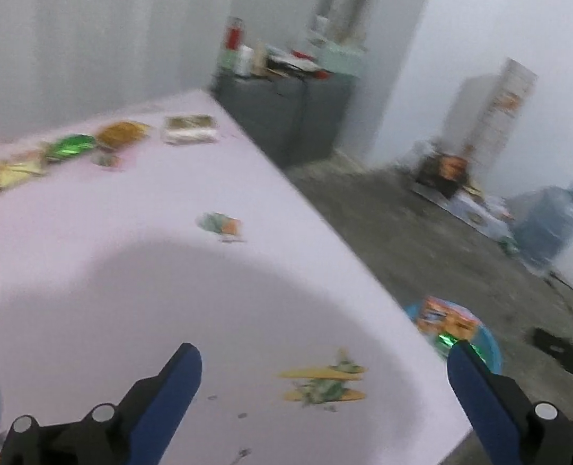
Estimate the camera's range to the pink counter at 122,260. Reply in plain English.
Answer:
About 28.9 cm from the camera.
How much farther from the camera is the spot at pixel 376,93 than the spot at pixel 387,280? Reply in plain English.
Answer:
It's 31.2 cm farther away.
How far from the camera would you say the spot at pixel 546,168 is? Reply in plain English.
Answer:
It's 118.4 cm away.
